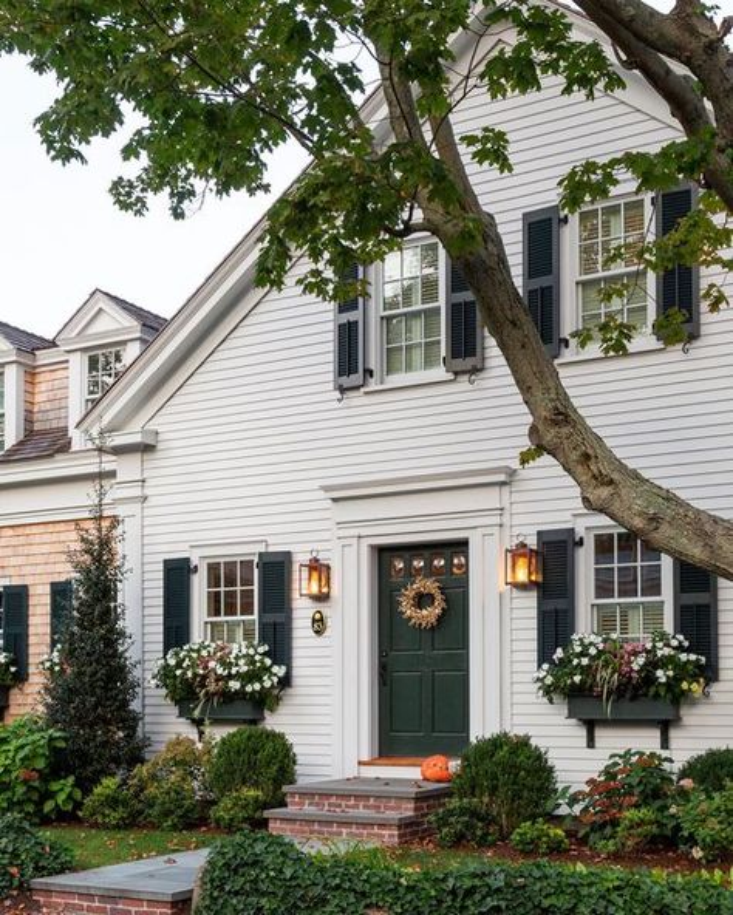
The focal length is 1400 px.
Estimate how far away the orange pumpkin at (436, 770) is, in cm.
1256.2
